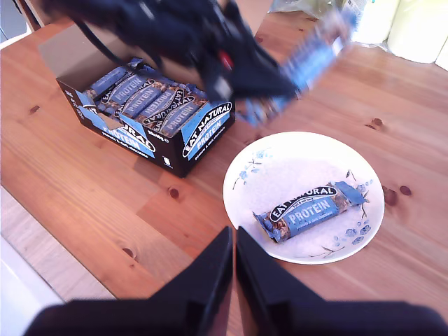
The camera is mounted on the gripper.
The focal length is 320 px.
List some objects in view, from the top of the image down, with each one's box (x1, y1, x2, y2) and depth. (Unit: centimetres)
1. white paper roll: [388, 0, 448, 63]; 55.5 cm
2. white paper roll: [344, 0, 400, 44]; 58.0 cm
3. black cardboard box: [40, 26, 234, 177]; 51.0 cm
4. white floral plate: [223, 132, 384, 264]; 44.6 cm

